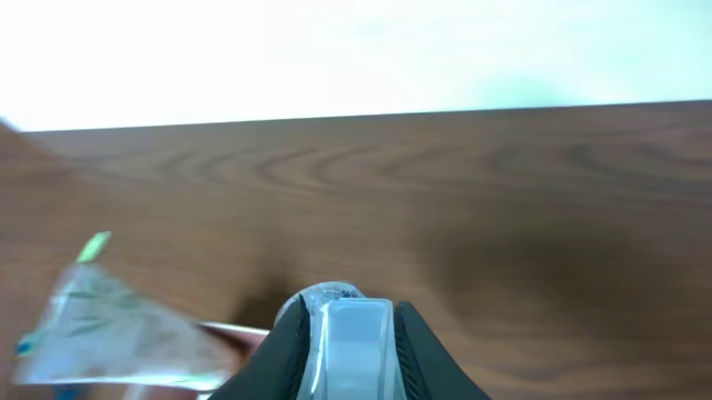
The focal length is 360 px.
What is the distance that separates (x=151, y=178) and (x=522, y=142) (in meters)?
0.577

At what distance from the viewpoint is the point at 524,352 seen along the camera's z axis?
32.9cm

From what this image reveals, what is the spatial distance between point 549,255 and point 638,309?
8.4cm

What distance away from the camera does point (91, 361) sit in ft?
0.793

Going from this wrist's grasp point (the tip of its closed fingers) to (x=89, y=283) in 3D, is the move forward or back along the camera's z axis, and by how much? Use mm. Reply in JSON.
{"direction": "forward", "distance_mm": 153}

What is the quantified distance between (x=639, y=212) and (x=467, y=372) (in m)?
0.240

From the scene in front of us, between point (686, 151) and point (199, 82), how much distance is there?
0.637 meters

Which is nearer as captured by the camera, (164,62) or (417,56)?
(417,56)

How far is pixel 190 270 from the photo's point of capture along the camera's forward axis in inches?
19.02

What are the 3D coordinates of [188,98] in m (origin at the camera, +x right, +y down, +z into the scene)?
(-0.273, -0.167, 0.597)

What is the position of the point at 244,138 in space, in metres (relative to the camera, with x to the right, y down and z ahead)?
(-0.180, -0.100, 0.599)

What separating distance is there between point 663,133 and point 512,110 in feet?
0.538

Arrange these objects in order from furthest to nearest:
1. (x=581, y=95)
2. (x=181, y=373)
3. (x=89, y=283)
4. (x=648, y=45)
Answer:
1. (x=581, y=95)
2. (x=648, y=45)
3. (x=181, y=373)
4. (x=89, y=283)

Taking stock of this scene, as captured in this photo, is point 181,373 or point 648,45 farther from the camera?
point 648,45

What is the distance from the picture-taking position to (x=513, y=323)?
1.130 ft

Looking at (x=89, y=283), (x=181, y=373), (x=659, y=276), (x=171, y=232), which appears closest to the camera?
(x=89, y=283)

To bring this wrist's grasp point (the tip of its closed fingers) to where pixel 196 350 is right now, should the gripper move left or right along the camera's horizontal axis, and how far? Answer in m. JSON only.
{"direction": "left", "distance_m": 0.140}

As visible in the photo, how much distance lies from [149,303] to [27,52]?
56.6 cm

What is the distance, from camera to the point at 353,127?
0.544 meters

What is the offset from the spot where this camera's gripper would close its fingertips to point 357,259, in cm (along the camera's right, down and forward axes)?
(0.6, 3.7, 33.1)

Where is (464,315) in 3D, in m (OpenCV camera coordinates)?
(0.112, 0.117, 0.361)

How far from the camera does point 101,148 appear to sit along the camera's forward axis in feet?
2.309

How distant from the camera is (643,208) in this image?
0.368 m

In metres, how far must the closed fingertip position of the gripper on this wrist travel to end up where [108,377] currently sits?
0.248

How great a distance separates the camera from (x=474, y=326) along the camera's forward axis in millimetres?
353

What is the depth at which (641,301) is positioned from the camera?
1.068ft
